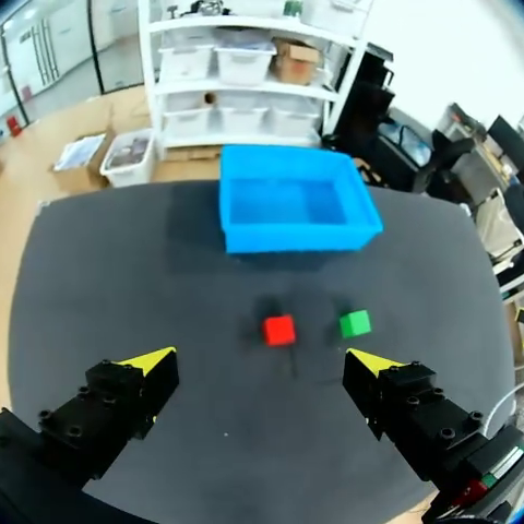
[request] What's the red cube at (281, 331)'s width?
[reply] 1.4 in
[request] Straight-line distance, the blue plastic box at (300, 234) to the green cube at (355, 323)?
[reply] 5.5 in
